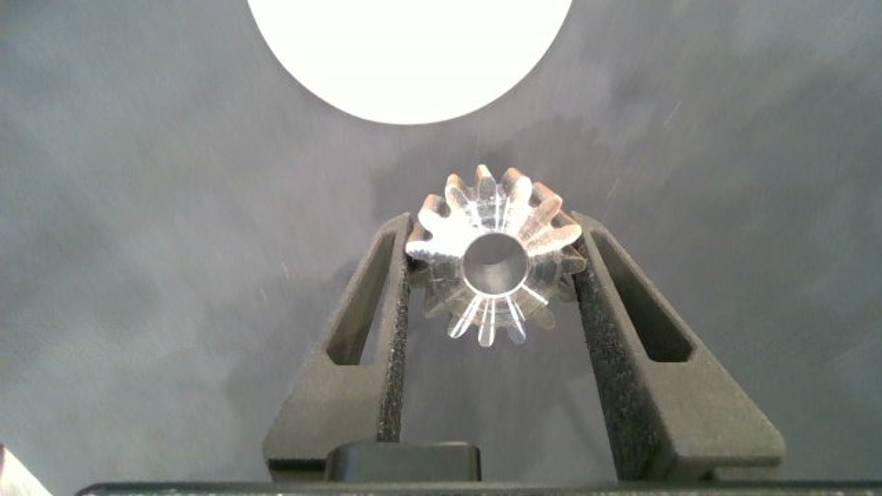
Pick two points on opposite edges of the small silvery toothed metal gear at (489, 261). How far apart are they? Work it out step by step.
Actual size ≈ 3.7 cm
Opposite edges: (449, 313), (547, 189)
Size in the image = sqrt((547 - 449)^2 + (313 - 189)^2) = 158 px
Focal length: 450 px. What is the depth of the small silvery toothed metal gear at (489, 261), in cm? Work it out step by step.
Distance = focal length * actual size / size in the image = 450 * 3.7 / 158 = 10.5 cm
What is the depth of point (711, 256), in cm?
19.2
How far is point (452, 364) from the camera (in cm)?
20.7
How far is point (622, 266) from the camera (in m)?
0.097
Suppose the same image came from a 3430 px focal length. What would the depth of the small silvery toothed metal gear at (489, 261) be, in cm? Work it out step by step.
Distance = focal length * actual size / size in the image = 3430 * 3.7 / 158 = 80.3 cm
